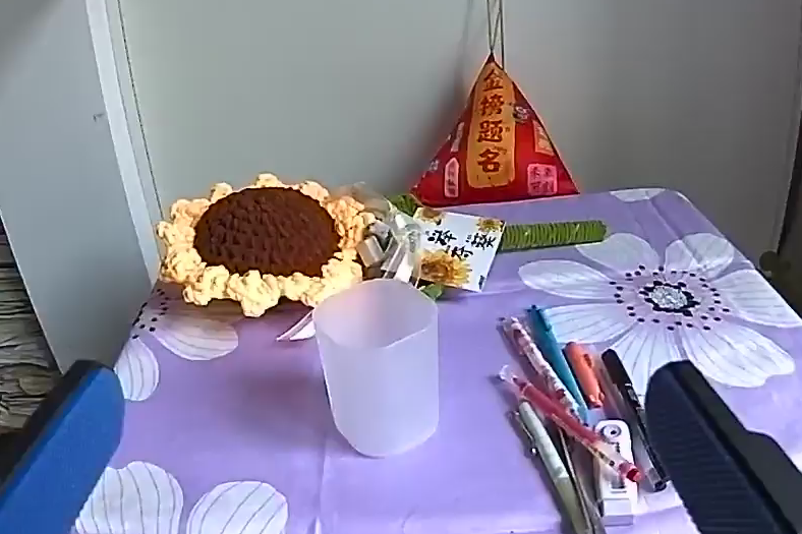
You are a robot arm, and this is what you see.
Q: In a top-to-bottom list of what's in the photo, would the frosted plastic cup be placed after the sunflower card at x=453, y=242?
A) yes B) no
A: A
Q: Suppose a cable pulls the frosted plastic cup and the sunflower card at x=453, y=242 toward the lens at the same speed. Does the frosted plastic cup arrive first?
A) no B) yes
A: B
